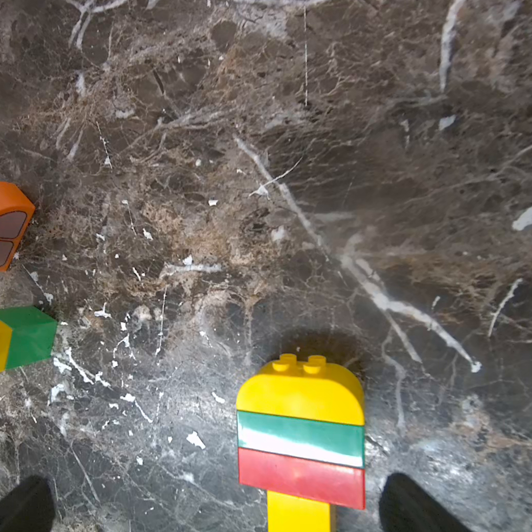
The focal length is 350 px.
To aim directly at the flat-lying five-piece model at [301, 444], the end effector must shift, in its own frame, down.
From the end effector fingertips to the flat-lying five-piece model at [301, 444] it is 3.5 inches.
